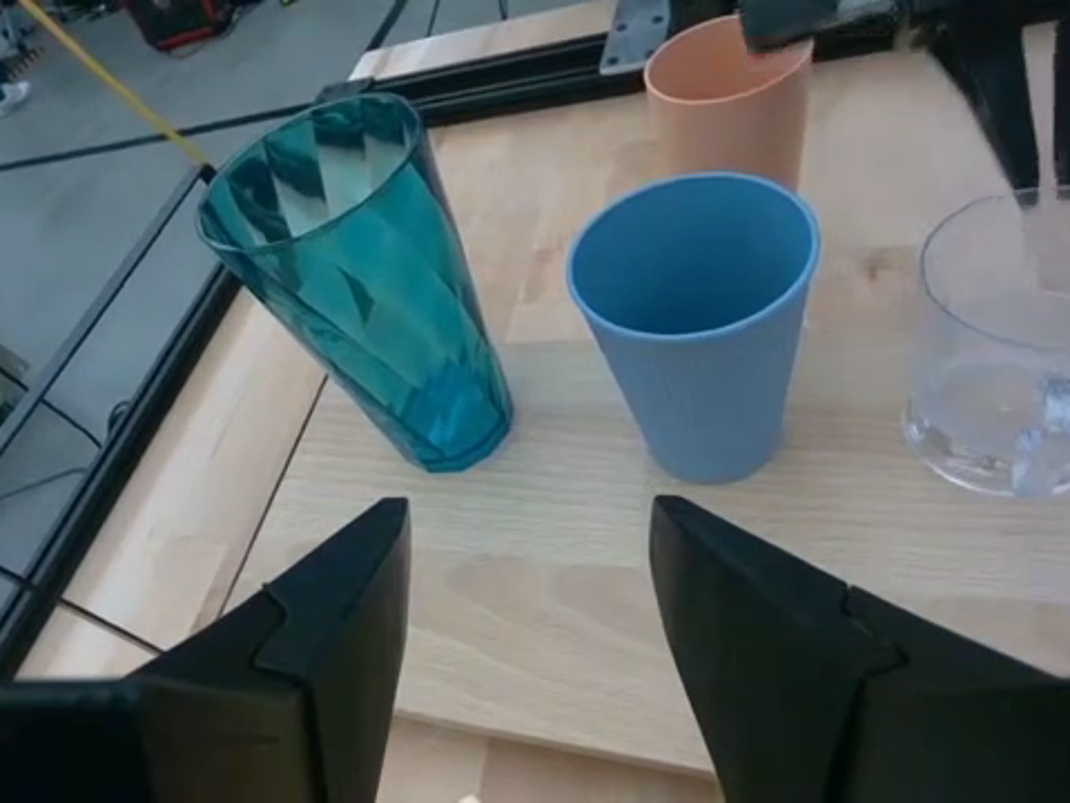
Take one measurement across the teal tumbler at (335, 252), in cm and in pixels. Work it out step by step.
Physical span ≈ 14.8 cm
Opposite edges: (293, 118), (397, 447)
Span in the image = sqrt((397 - 293)^2 + (447 - 118)^2) = 345 px
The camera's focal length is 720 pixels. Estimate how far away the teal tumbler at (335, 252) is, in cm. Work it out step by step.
Depth = focal length * physical span / span in the image = 720 * 14.8 / 345 = 30.9 cm
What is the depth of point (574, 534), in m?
0.309
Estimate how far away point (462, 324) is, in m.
0.295
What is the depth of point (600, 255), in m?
0.268
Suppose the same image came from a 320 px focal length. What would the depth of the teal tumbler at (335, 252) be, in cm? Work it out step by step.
Depth = focal length * physical span / span in the image = 320 * 14.8 / 345 = 13.7 cm
